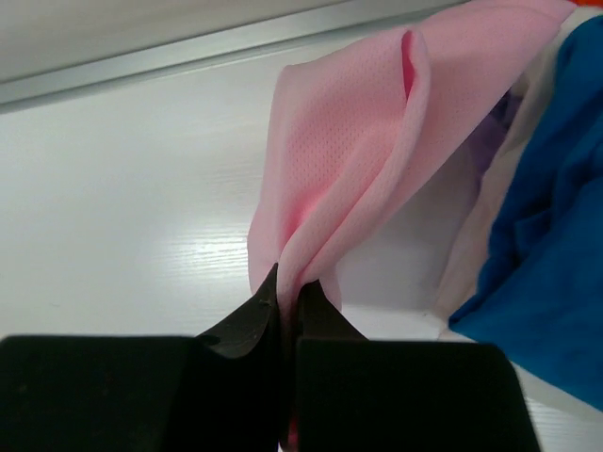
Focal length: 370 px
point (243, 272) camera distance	34.4 centimeters
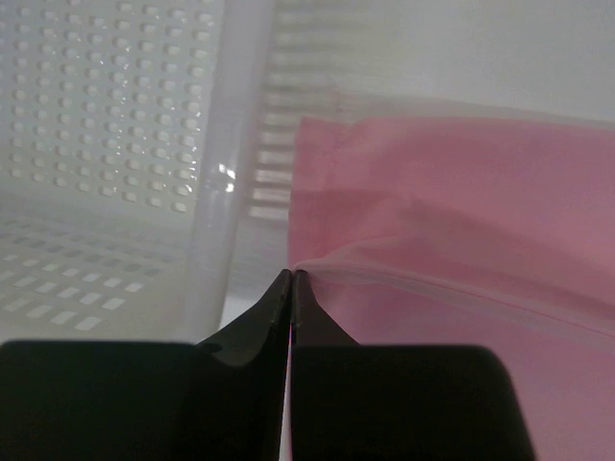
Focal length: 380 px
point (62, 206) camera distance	23.2 centimeters
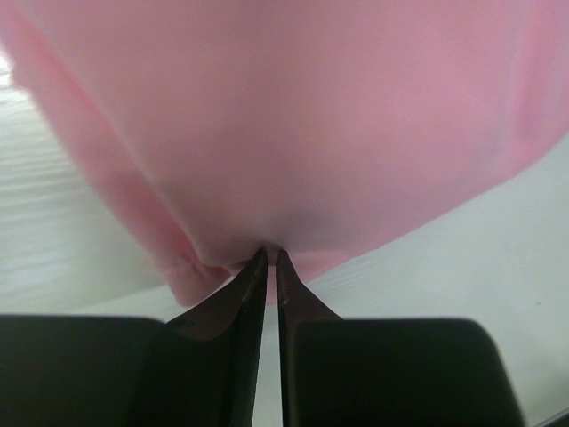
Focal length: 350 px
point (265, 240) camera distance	15.1 centimeters
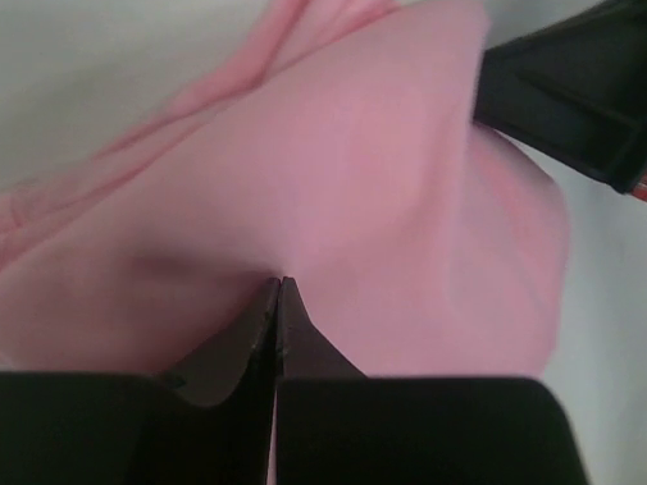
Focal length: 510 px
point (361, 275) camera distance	18.8 centimeters
